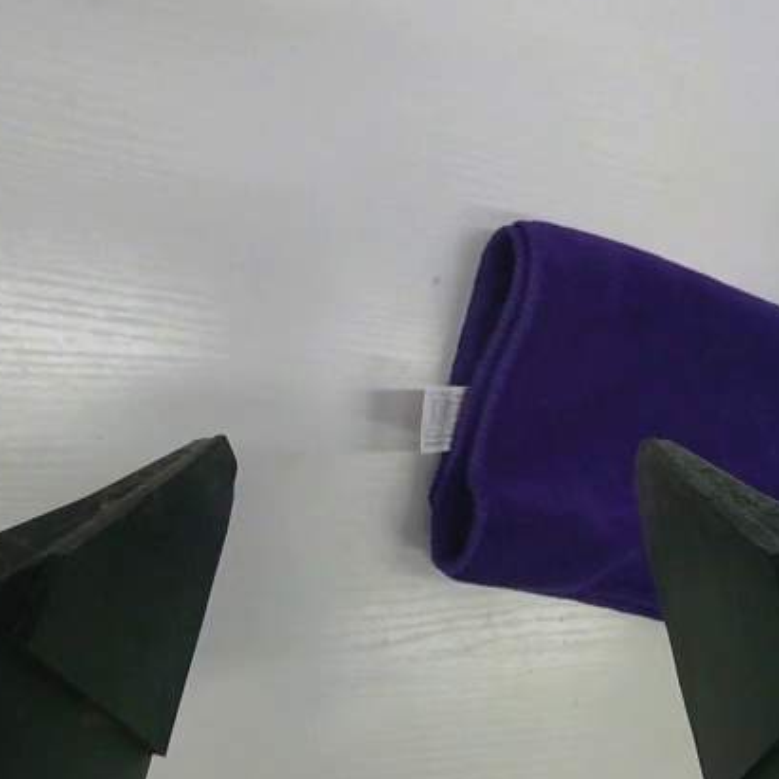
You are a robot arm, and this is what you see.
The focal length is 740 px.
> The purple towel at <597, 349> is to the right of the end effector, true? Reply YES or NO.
YES
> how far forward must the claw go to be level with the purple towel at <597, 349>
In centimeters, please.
10.8 centimeters
